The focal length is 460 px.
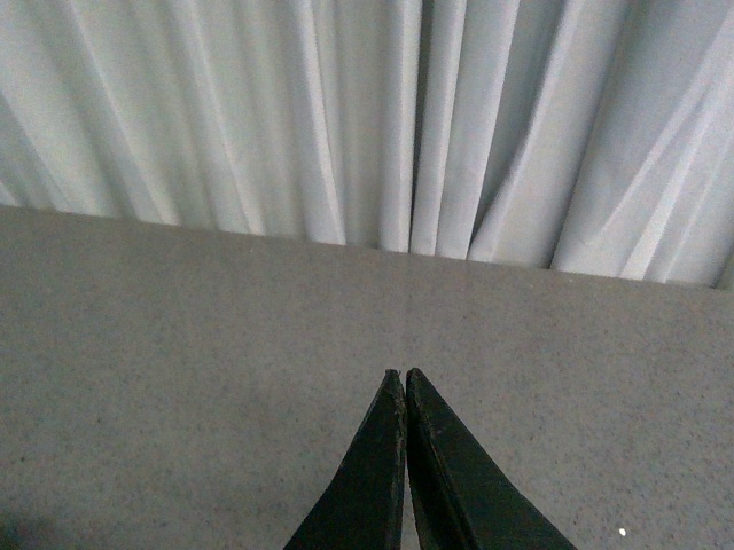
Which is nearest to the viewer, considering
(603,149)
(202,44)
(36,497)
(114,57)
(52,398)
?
(36,497)

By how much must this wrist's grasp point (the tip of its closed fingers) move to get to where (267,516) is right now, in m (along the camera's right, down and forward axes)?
(-0.078, 0.144, 0.220)

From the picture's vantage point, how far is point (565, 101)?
1.476 ft

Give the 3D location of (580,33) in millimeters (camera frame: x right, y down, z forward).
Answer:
(193, -223, 408)

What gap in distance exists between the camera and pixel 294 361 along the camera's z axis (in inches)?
17.49

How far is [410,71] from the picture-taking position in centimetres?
45.3

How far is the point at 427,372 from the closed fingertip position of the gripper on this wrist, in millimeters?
339

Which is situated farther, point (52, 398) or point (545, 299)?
point (545, 299)

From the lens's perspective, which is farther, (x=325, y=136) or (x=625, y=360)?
(x=325, y=136)

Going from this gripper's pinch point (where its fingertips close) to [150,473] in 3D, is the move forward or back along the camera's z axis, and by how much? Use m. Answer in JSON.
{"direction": "forward", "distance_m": 0.248}

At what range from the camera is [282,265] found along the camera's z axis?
0.588 metres

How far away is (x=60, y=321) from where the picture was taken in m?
0.499

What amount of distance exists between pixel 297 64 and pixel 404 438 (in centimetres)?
48.6

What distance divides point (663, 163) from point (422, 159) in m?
0.238

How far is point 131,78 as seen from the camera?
0.563 meters

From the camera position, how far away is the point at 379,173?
561 mm

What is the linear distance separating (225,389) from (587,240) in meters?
0.418

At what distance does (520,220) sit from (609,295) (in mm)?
132

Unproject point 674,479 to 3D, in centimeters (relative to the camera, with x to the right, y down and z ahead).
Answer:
(22.7, 14.7, 33.4)

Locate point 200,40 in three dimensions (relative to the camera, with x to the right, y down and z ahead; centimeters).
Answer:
(-18.5, -26.5, 50.0)

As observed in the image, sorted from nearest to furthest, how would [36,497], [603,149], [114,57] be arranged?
[36,497] < [603,149] < [114,57]

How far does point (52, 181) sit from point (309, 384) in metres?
0.543

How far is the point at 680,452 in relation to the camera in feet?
1.155

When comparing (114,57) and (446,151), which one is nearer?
(446,151)

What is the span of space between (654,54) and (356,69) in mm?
283

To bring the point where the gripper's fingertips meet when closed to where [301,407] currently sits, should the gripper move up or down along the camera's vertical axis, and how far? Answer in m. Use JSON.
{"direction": "down", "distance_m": 0.088}

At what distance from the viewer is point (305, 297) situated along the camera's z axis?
530 millimetres
